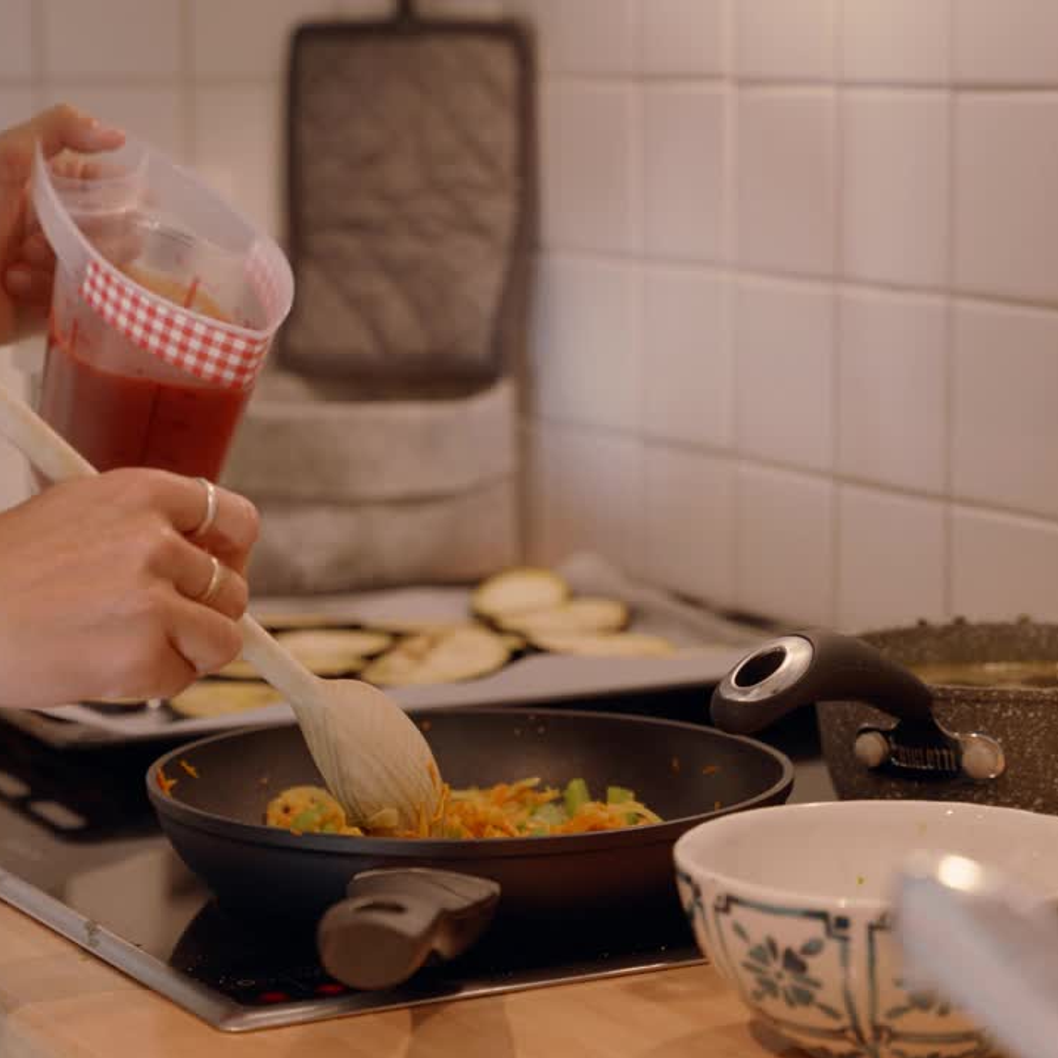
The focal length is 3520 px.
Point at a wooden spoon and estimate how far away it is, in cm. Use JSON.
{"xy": [323, 706], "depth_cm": 145.6}
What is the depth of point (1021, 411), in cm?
187.8
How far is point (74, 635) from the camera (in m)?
1.287
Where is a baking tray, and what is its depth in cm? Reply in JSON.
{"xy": [506, 685], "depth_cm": 180.9}
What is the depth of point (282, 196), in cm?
245.4
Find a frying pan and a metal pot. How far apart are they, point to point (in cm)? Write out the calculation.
Frying pan: pixel (459, 878), depth ~ 134.8 cm
Metal pot: pixel (995, 724), depth ~ 146.3 cm
Offset in the image plane ~ 23.3 cm
Depth offset = 146.3 - 134.8 = 11.5 cm
Straight-line distance = sqrt(offset in the image plane**2 + depth offset**2) = sqrt(23.3**2 + 11.5**2) = 26.0 cm
